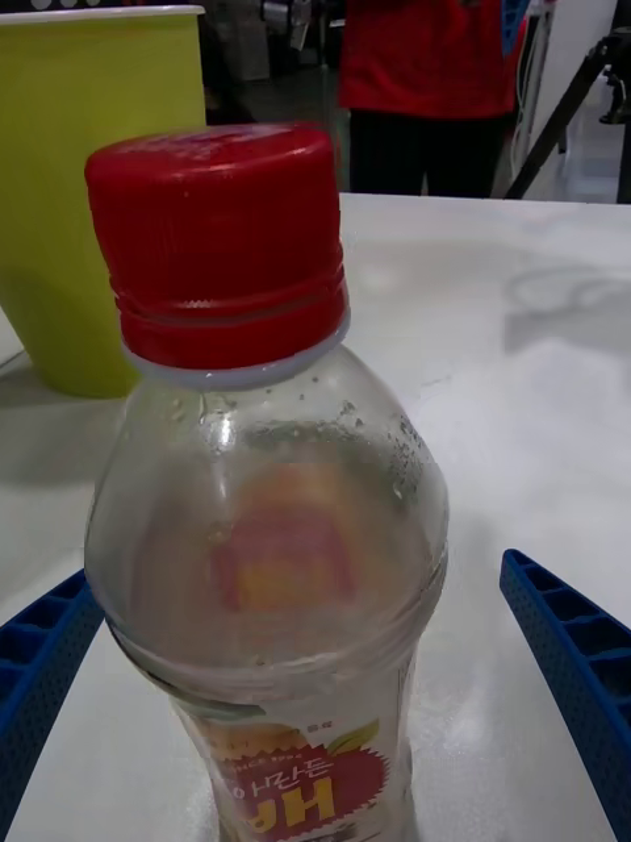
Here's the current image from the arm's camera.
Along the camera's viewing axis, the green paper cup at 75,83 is 26 cm out.
